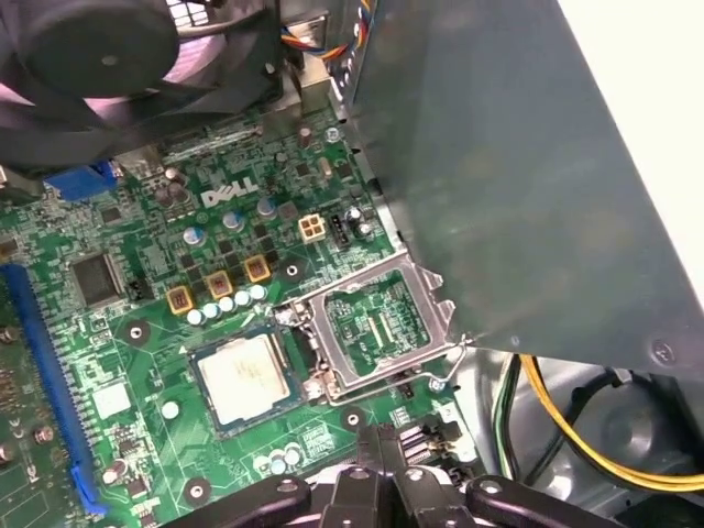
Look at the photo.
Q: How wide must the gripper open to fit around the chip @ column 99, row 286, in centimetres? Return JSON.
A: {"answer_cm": 1.7}
